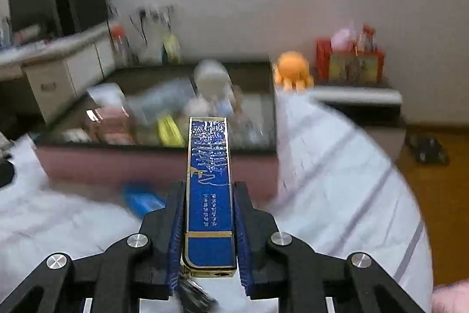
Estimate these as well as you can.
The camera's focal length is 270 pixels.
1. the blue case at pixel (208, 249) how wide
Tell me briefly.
roughly 0.019 meters
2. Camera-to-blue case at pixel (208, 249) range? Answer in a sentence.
I'd estimate 0.089 meters.
